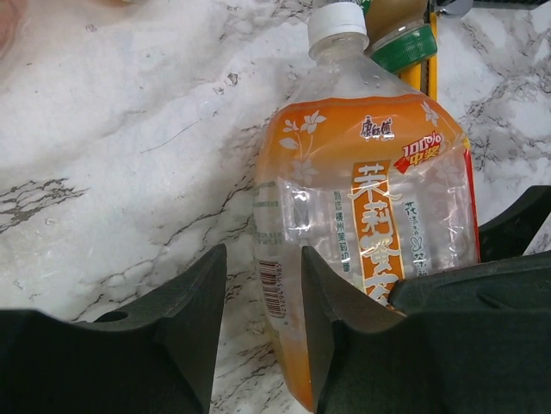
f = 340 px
Q: Which one is more distant from the lens: pixel (x=243, y=343) or pixel (x=212, y=281)?
A: Seen from the camera, of pixel (x=243, y=343) and pixel (x=212, y=281) the further one is pixel (x=243, y=343).
Q: Can you estimate how far pixel (x=462, y=148) is from pixel (x=460, y=268), in cm?
A: The actual distance between pixel (x=460, y=268) and pixel (x=462, y=148) is close to 5.6 centimetres.
Q: how far between pixel (x=536, y=286) and pixel (x=158, y=65)
Measure in cm.
A: The distance separating pixel (x=536, y=286) and pixel (x=158, y=65) is roughly 20.6 centimetres.
Q: Depth-wise, which is further back, pixel (x=158, y=65) or pixel (x=536, y=286)?
A: Measured from the camera, the farther of pixel (x=158, y=65) and pixel (x=536, y=286) is pixel (x=158, y=65).
